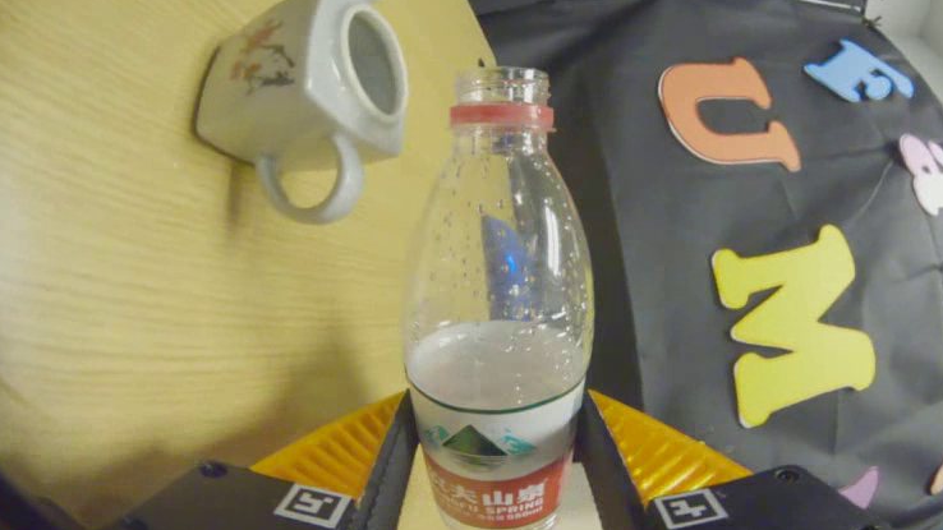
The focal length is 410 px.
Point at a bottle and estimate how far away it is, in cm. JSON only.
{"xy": [497, 294], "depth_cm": 10.6}
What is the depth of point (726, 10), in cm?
97.5
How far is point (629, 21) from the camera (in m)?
0.979
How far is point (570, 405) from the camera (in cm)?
11.6
